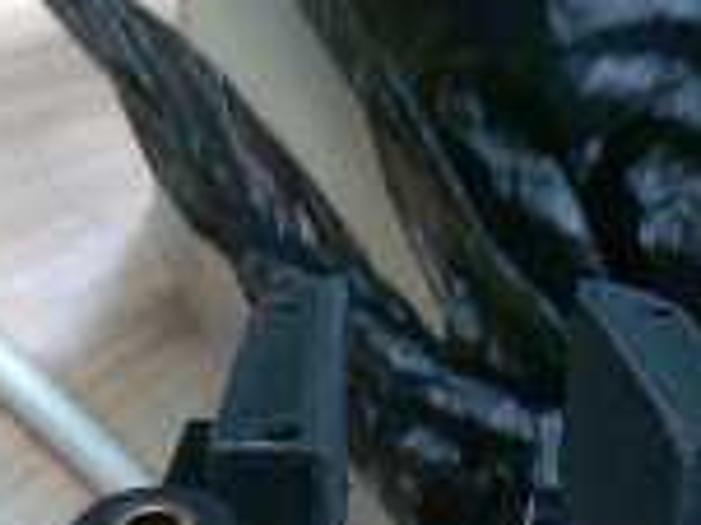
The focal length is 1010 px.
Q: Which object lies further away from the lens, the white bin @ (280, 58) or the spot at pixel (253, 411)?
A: the white bin @ (280, 58)
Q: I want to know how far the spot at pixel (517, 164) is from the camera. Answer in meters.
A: approximately 0.142 m
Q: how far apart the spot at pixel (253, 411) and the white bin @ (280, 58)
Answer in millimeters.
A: approximately 113 mm
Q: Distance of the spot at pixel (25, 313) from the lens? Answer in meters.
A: approximately 0.253 m
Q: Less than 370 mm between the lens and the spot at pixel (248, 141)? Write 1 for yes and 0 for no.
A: 1
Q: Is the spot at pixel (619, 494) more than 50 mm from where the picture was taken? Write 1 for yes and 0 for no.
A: 1
